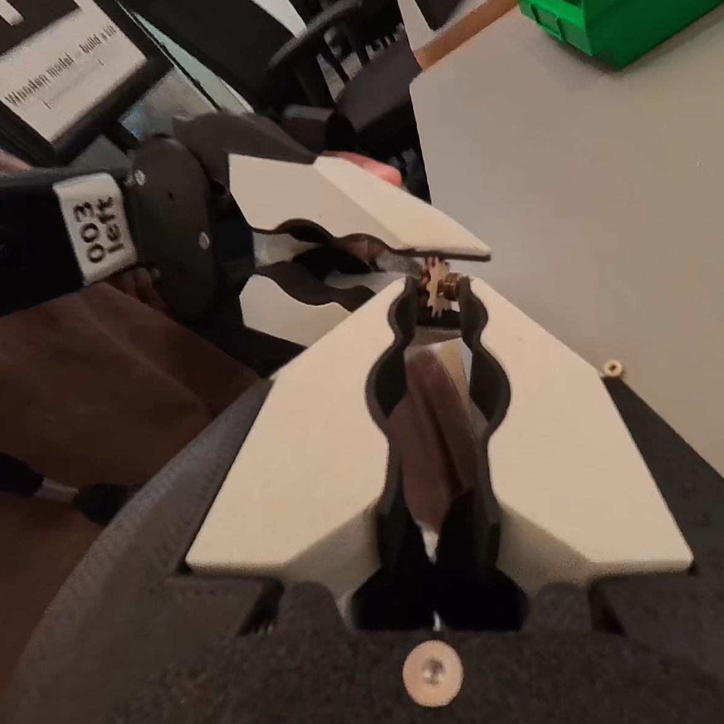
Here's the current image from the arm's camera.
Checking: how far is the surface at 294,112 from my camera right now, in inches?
7.3 in
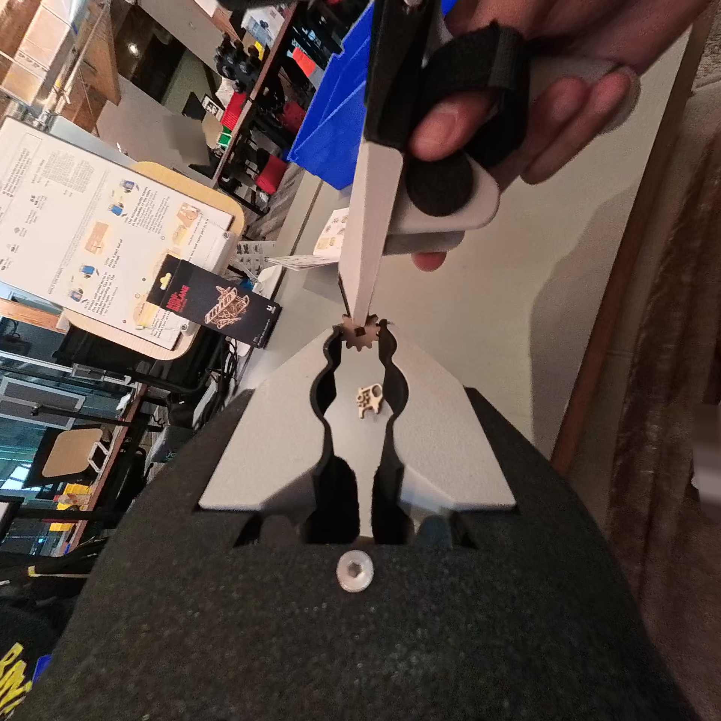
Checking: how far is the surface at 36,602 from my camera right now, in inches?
32.1 in
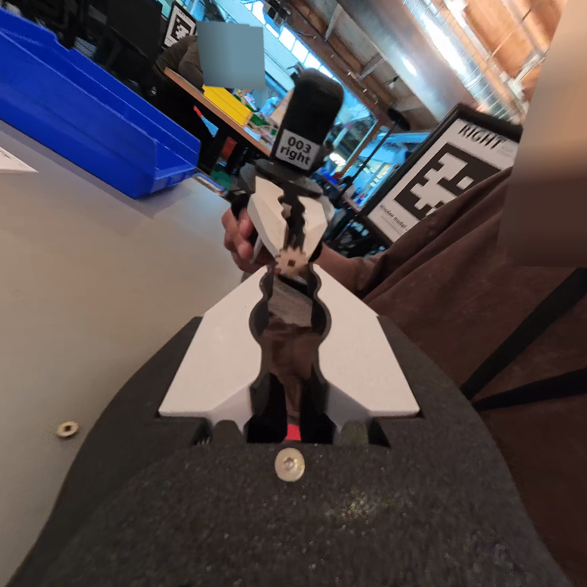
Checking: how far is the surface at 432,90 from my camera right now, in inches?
134.3 in
